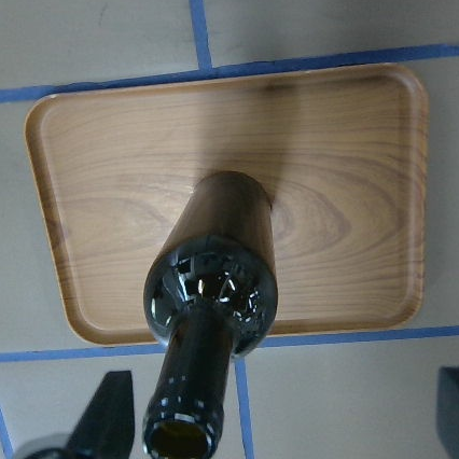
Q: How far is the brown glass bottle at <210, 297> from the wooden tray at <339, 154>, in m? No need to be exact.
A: I'd say 0.20 m.
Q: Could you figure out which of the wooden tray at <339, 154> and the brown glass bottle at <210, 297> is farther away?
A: That's the wooden tray.
